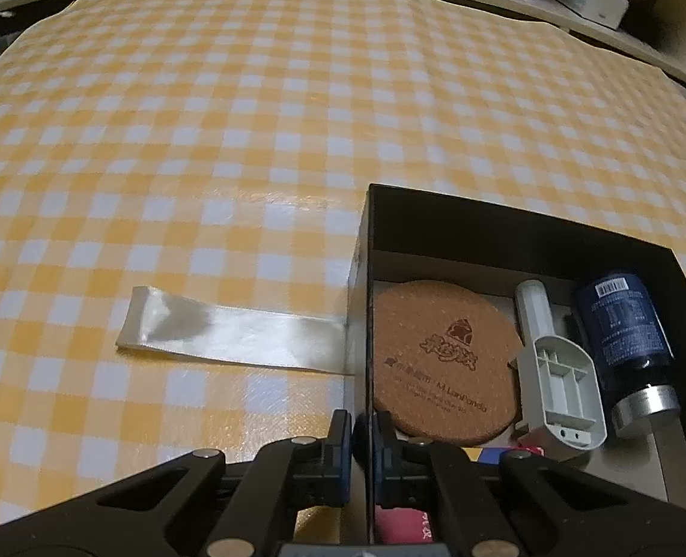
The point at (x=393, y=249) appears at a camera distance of 0.244 m.
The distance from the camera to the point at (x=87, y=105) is 0.320 m.
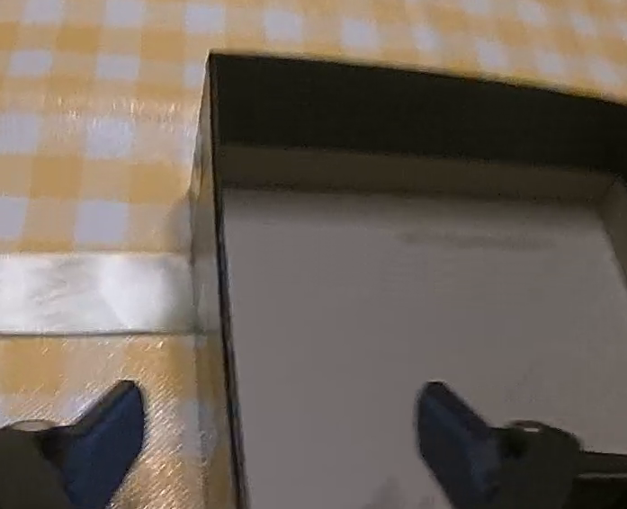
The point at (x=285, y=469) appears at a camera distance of 0.208 m.
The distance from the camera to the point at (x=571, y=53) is 0.366 m.
